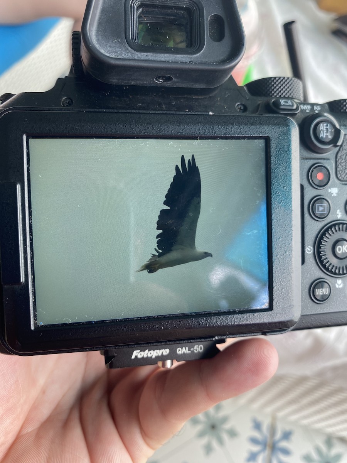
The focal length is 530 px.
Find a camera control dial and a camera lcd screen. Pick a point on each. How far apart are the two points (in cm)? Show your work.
Camera control dial: at (277, 88), depth ≈ 15.9 cm
Camera lcd screen: at (146, 227), depth ≈ 14.2 cm
Offset in the image plane ≈ 5.7 cm
Depth offset = 15.9 − 14.2 = 1.7 cm
Straight-line distance = √(offset in the image plane² + depth offset²) = √(5.7² + 1.7²) = 5.9 cm
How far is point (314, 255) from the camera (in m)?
0.157
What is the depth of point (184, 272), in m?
0.144
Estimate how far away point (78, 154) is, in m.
0.139
